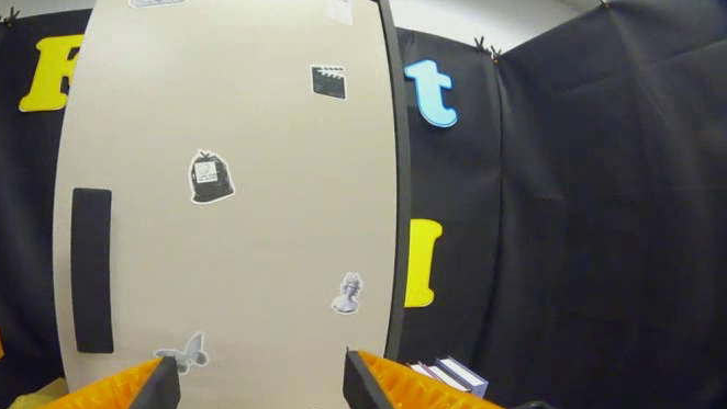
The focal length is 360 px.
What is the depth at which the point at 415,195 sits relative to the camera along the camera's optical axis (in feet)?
2.97

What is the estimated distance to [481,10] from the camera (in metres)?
1.11

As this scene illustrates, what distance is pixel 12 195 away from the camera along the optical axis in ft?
1.83

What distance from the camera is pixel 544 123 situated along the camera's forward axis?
90.9 centimetres

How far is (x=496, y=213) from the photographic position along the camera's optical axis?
0.98 metres

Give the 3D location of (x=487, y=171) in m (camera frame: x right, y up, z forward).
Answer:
(0.363, 0.102, 0.974)

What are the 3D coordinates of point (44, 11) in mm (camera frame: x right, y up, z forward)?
(-1038, 812, 667)

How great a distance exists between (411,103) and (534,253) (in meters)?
0.58

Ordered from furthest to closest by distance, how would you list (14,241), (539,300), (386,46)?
(539,300) → (14,241) → (386,46)

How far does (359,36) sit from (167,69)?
229mm

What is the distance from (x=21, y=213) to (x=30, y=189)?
0.08m

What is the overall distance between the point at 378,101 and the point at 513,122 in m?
0.78

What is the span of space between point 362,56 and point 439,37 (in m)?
0.76

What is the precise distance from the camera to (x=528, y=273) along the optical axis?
3.007 ft

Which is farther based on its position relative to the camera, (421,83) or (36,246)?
(421,83)

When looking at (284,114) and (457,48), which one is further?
(457,48)

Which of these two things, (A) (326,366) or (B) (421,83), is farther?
(B) (421,83)

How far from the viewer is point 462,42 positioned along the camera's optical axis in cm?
104.6

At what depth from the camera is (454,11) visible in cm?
106.9

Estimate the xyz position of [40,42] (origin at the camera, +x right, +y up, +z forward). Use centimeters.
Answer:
(-92.6, 59.0, 61.7)

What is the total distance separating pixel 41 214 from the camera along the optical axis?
590 mm

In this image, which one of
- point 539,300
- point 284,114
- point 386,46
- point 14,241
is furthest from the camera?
point 539,300

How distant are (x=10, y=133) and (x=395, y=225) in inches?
39.60
